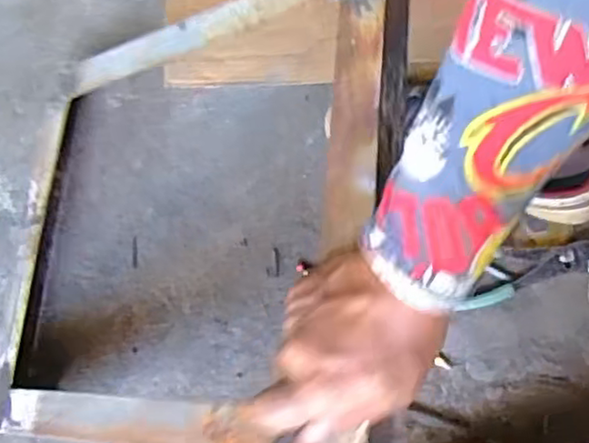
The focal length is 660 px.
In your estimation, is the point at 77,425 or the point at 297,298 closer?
the point at 297,298

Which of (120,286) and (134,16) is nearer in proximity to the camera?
(120,286)

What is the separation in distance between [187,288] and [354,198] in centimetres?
29.4

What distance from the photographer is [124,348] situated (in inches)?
25.50

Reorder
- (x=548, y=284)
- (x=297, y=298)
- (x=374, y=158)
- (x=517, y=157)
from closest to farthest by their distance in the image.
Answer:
(x=517, y=157) < (x=297, y=298) < (x=374, y=158) < (x=548, y=284)

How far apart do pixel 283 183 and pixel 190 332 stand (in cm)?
18.5

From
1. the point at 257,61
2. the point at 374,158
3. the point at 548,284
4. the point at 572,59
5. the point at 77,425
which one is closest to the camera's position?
the point at 572,59

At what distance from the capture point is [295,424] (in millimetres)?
362

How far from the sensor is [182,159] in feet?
2.350

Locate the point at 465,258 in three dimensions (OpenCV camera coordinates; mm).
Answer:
(85, 19, 329)

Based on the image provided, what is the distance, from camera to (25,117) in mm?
731

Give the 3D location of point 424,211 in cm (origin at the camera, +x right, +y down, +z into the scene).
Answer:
(6.3, -0.5, 32.4)

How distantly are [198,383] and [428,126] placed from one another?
41.4 centimetres

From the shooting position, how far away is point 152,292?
667mm

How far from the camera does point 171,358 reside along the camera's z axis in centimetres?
64.4

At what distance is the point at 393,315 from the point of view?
1.158 feet

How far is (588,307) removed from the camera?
2.183ft

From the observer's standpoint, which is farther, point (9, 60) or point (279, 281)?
point (9, 60)

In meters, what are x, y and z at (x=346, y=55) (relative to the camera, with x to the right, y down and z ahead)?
(0.036, -0.115, 0.466)

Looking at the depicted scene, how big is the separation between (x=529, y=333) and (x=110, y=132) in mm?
484

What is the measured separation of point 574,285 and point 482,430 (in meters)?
0.173

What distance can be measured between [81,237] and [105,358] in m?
0.130

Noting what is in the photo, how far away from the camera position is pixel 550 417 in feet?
2.093
